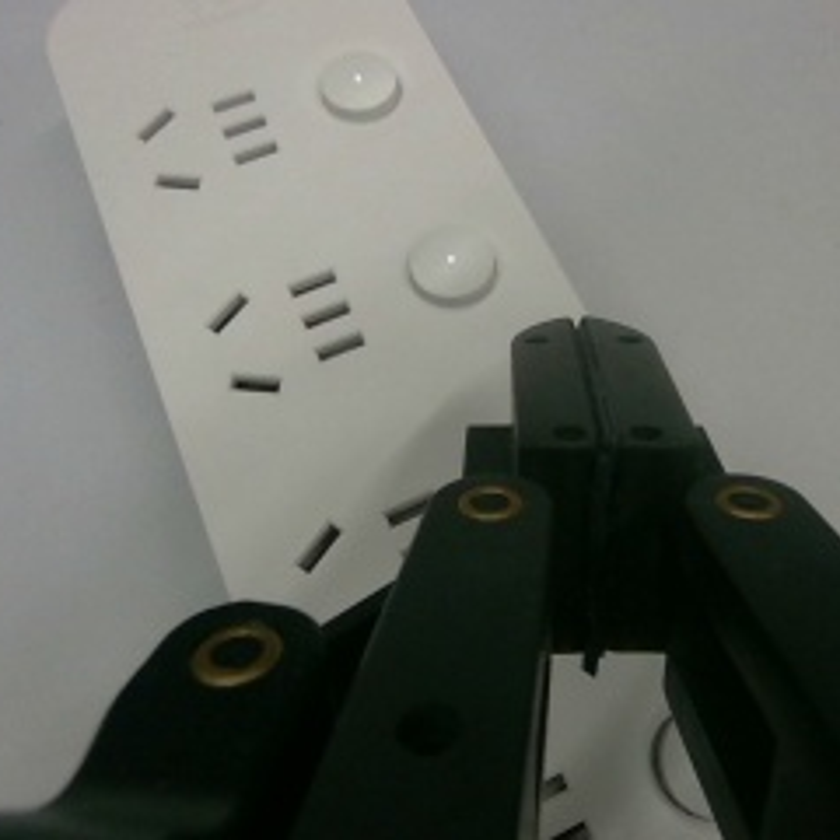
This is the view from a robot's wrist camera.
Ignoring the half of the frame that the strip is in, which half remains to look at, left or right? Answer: Right
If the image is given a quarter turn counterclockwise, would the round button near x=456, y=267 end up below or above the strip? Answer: Above
